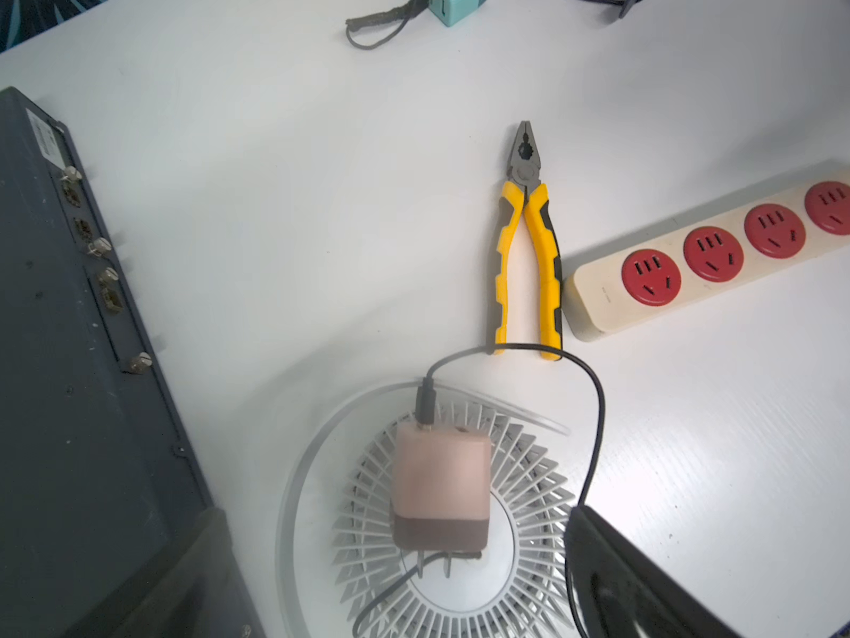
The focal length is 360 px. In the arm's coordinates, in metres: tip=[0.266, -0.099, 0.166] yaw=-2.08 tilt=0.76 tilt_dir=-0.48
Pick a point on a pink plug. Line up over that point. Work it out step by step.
Pink plug: at (438, 475)
Going straight down, the gripper lands at: (398, 488)
Error right in the image ≈ 0.017 m
Error up in the image ≈ 0.005 m
Image right, in the arm's axes = (cos(yaw), sin(yaw)) = (cos(-2.08), sin(-2.08)) = (-0.487, -0.873)
Image up, in the arm's axes = (-sin(yaw), cos(yaw)) = (0.873, -0.487)
Move = error right · image right + error up · image up = 0.017 · (-0.487, -0.873) + 0.005 · (0.873, -0.487) = (-0.004, -0.017) m
Target = tip + move = (0.266, -0.099) + (-0.004, -0.017) = (0.262, -0.116) m
Distance to move = √((-0.004)² + (-0.017)²) = 0.017 m
Lined up before moving (within 0.02 m)? 0.017 < 0.02, so yes
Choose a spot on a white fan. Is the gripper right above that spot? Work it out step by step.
White fan: at (527, 498)
Going straight down, the gripper lands at: (398, 488)
Error right in the image ≈ 0.064 m
Error up in the image ≈ -0.009 m
Image right, in the arm's axes = (cos(yaw), sin(yaw)) = (cos(-2.08), sin(-2.08)) = (-0.487, -0.873)
Image up, in the arm's axes = (-sin(yaw), cos(yaw)) = (0.873, -0.487)
Move = error right · image right + error up · image up = 0.064 · (-0.487, -0.873) + (-0.009) · (0.873, -0.487) = (-0.039, -0.051) m
Target = tip + move = (0.266, -0.099) + (-0.039, -0.051) = (0.227, -0.150) m
Distance to move = √((-0.039)² + (-0.051)²) = 0.064 m
Lined up (within 0.02 m)? 0.064 ≥ 0.02, so no
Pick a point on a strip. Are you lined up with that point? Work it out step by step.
Strip: at (732, 249)
Going straight down, the gripper lands at: (398, 488)
Error right in the image ≈ 0.221 m
Error up in the image ≈ 0.130 m
Image right, in the arm's axes = (cos(yaw), sin(yaw)) = (cos(-2.08), sin(-2.08)) = (-0.487, -0.873)
Image up, in the arm's axes = (-sin(yaw), cos(yaw)) = (0.873, -0.487)
Move = error right · image right + error up · image up = 0.221 · (-0.487, -0.873) + 0.130 · (0.873, -0.487) = (0.006, -0.256) m
Target = tip + move = (0.266, -0.099) + (0.006, -0.256) = (0.272, -0.355) m
Distance to move = √(0.006² + (-0.256)²) = 0.256 m
Lined up (within 0.02 m)? 0.256 ≥ 0.02, so no
